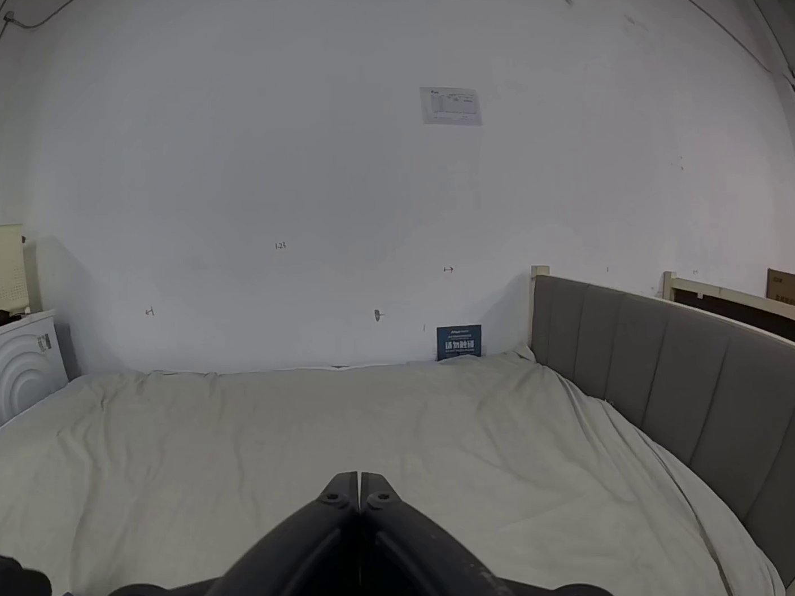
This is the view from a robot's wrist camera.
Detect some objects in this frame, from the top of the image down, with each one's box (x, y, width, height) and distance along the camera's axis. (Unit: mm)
- white paper notice: [420, 87, 62, 38]; 980 mm
- dark blue sign: [436, 325, 46, 36]; 1205 mm

